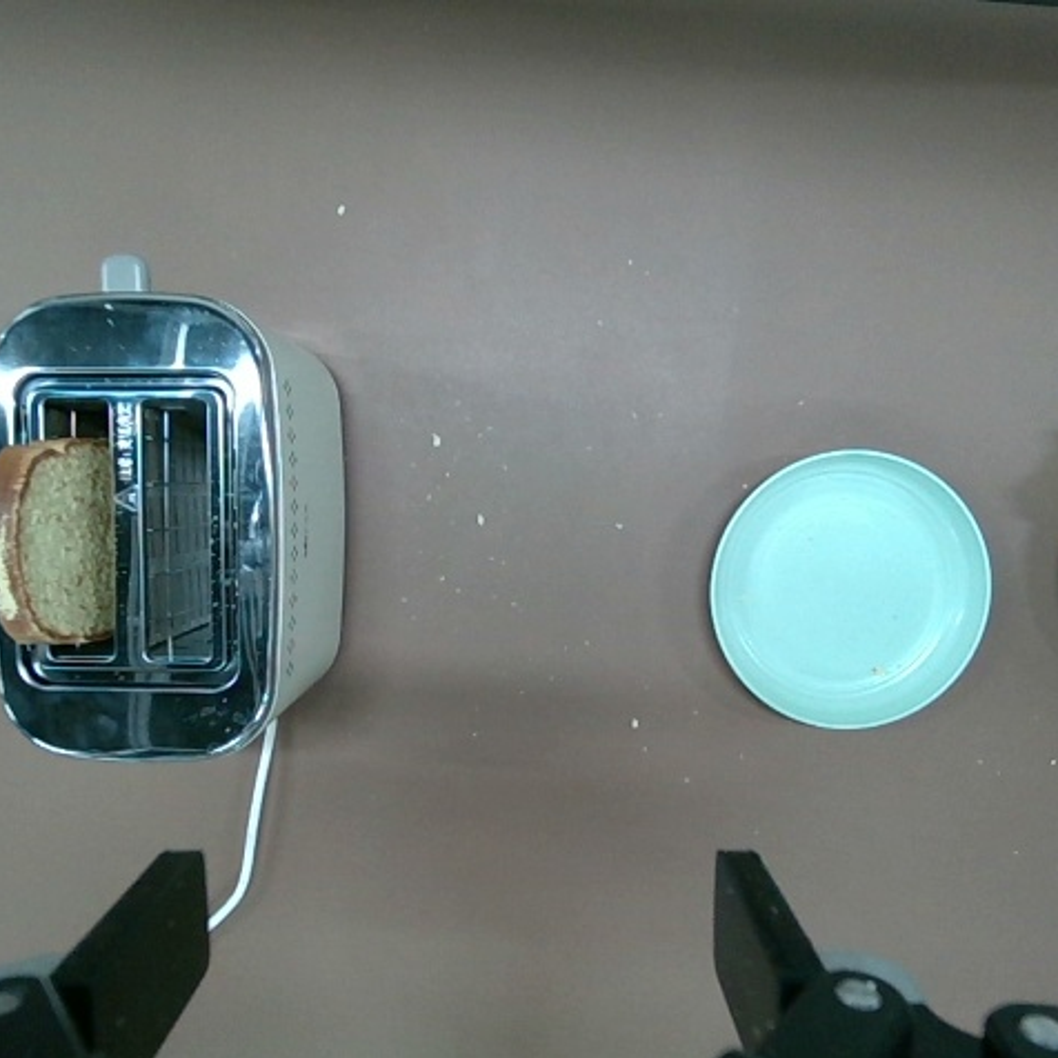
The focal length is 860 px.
**Width across the mint-green plate, please.
A. 105 mm B. 56 mm C. 198 mm**
C.

**Find the distance between the slice at (50, 505) and the camera.
A. 810 mm B. 423 mm**
B.

**Which is closer to where the photo was taken from, the toaster or the mint-green plate?
A. the toaster B. the mint-green plate**
A.

